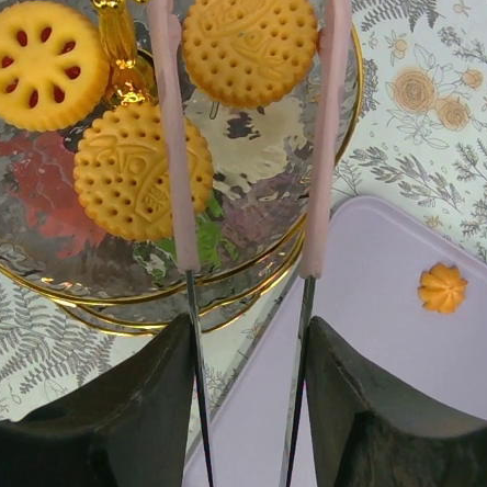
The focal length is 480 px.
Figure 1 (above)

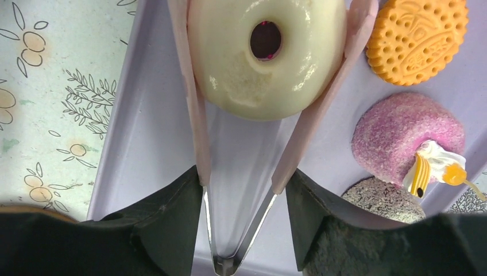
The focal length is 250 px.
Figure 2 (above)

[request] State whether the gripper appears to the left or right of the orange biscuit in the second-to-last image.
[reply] Right
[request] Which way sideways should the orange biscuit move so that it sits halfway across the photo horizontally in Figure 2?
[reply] Left
